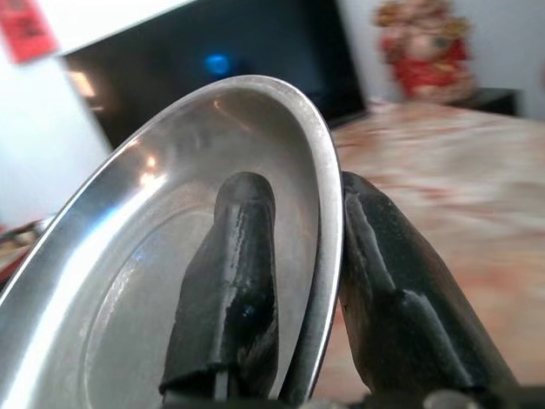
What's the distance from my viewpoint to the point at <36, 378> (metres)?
About 0.170 m
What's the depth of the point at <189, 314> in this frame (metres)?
About 0.061 m
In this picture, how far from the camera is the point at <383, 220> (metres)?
About 0.071 m
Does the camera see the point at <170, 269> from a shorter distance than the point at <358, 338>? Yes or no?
No
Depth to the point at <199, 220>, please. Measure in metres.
About 0.175 m
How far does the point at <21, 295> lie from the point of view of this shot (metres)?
About 0.187 m
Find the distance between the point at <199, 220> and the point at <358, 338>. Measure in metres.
About 0.121 m
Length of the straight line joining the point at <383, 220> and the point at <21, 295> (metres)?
About 0.201 m
